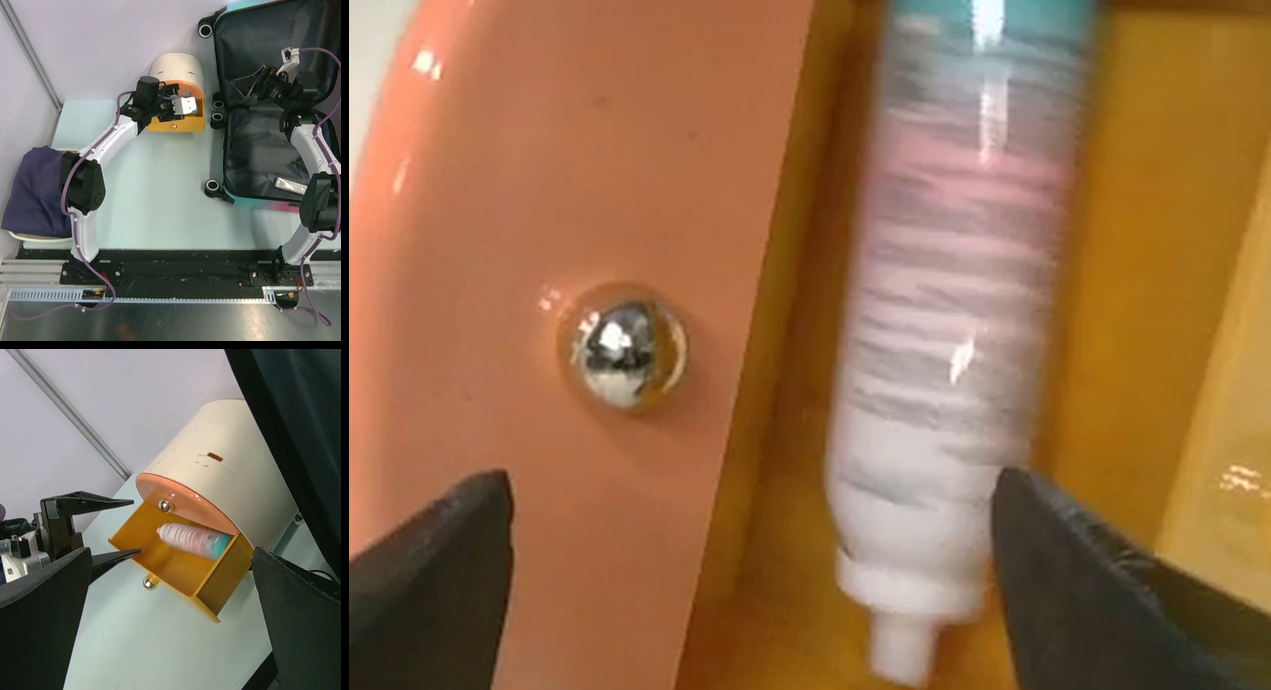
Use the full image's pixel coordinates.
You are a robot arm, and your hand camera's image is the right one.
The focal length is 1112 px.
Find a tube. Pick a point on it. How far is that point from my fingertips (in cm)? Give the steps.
Where the fingertips would meet: pixel (753, 458), depth ≈ 14.9 cm
Tube: pixel (962, 262), depth ≈ 22.4 cm
Forward = object depth - fingertip depth = 22.4 - 14.9 = 7.5 cm
Right of the fingertips ≈ 4.1 cm
Down from the fingertips ≈ -3.1 cm
Distance = sqrt(forward^2 + right^2 + down^2) = sqrt(7.5^2 + 4.1^2 + (-3.1)^2) = 9.1 cm
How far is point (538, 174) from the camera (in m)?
0.19
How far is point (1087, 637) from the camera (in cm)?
10.2
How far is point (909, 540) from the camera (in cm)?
23.5
